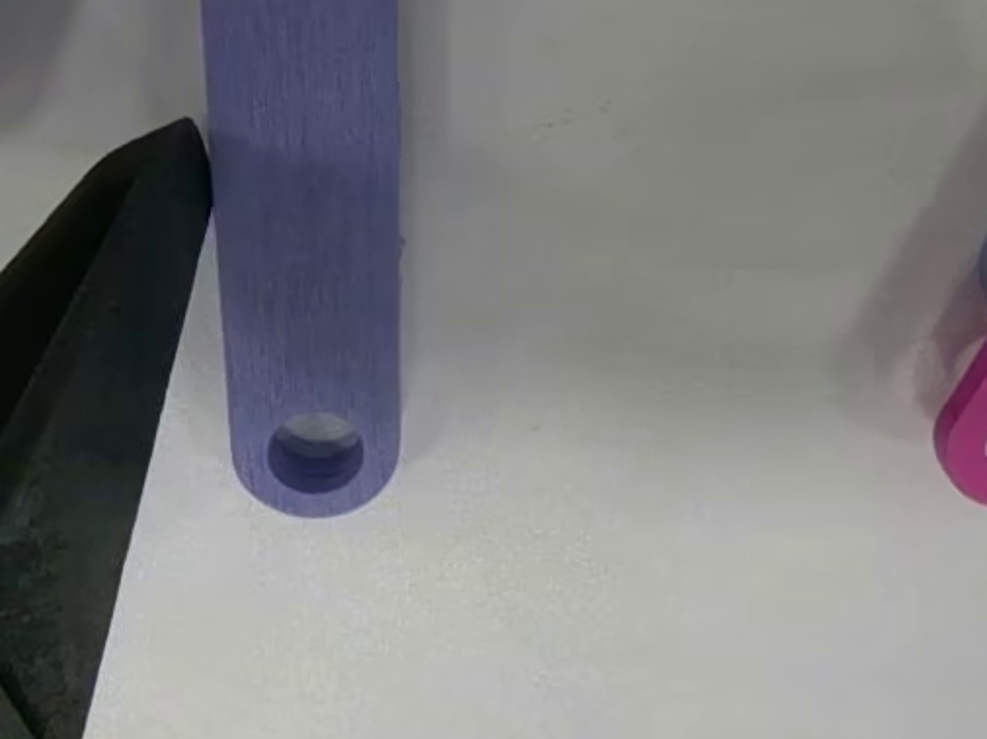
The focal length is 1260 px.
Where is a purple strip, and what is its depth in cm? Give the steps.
Position in the image: (295, 86)
Edges: (207, 84), (400, 82)
Apparent size = √((400 - 207)² + (84 - 82)²) = 193 px
True size ≈ 1.8 cm
Depth = focal length · true size / apparent size = 1260 · 1.8 / 193 = 11.8 cm
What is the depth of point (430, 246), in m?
0.14
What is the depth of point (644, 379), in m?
0.15
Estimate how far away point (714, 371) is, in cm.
14.8
